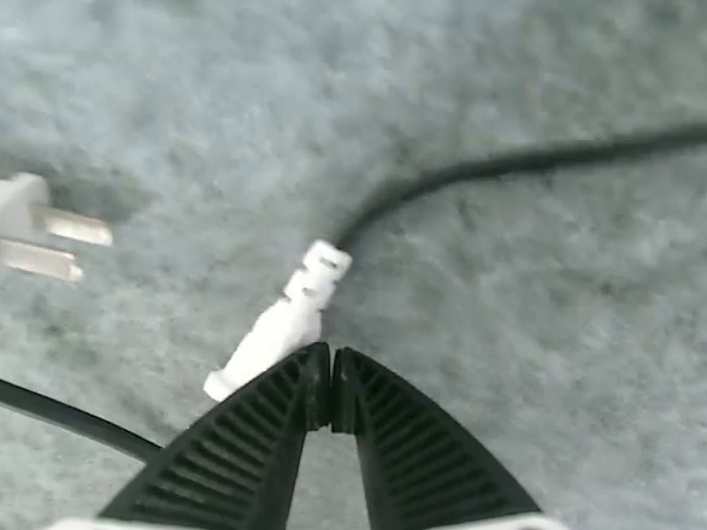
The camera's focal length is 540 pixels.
Say the depth of pixel 675,143. Reply in plain English.
=> Roughly 0.107 m from the viewpoint.
how far between pixel 136,93 and pixel 49,171
Reply in plain English.
=> Just about 0.026 m.
How far is pixel 180,327 from where the picture was taken? Reply in plain English.
=> Estimated at 0.129 m.
Please determine how far apart pixel 442,413 and pixel 180,327 are. Reply in plain English.
=> Roughly 0.065 m.
Estimate how far from the lens pixel 105,176 is. Reply in plain English.
=> The depth is 0.115 m.
dist pixel 675,143 to pixel 105,176? Reply in plain English.
=> I'd say 0.116 m.
Please tell me the depth of pixel 49,171 as seen from the camera. Reply in plain English.
=> The depth is 0.115 m.
